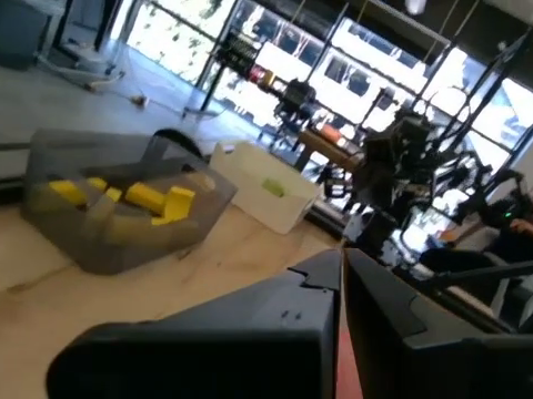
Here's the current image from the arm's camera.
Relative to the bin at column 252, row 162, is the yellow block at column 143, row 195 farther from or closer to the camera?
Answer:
closer
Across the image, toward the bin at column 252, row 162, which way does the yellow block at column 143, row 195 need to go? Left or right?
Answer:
right
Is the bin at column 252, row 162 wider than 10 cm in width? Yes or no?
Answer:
yes
